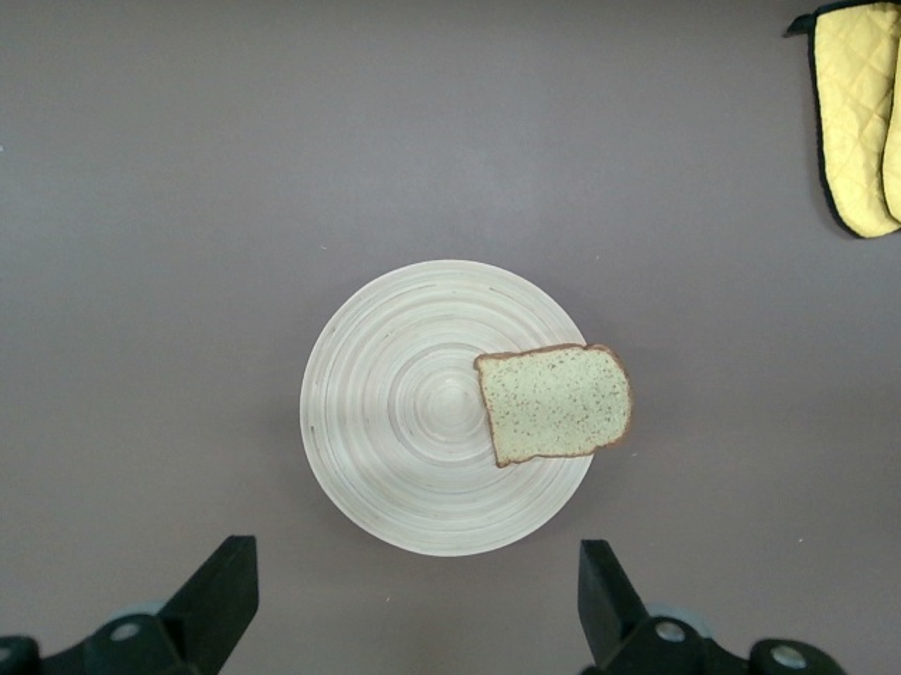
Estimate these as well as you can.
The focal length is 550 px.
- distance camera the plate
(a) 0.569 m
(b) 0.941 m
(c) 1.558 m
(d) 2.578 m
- (a)
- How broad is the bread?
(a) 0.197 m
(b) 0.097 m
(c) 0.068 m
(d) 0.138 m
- (d)
